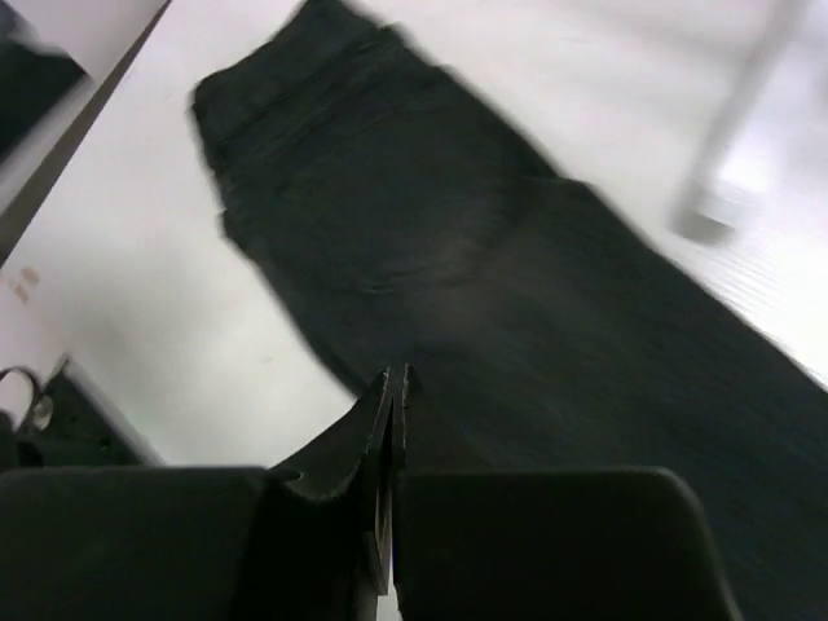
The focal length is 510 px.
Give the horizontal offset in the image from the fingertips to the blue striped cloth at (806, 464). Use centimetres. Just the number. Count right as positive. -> not in frame
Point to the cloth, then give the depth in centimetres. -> (427, 220), 33.5 cm
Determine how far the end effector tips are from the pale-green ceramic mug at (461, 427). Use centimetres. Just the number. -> no pale-green ceramic mug in this image
